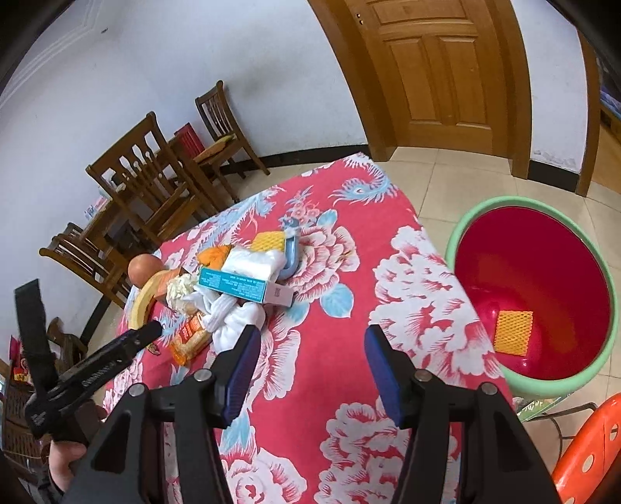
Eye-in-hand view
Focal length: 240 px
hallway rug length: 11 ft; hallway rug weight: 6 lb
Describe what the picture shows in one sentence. Dark gripper fingers reach over a table with a red floral cloth and a pile of assorted items, with a round tub to the right and wooden chairs and a door in the background.
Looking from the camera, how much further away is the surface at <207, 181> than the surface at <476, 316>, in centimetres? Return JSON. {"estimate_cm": 118.3}
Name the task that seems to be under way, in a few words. Sorting items from table into tub
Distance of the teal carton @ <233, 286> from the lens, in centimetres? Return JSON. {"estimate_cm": 21.2}
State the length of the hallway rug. The hallway rug is 11 ft long.
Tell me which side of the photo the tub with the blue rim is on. The tub's rim is green, not blue, and it is on the right side of the photo.
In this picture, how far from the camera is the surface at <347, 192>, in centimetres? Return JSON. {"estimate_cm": 33.1}
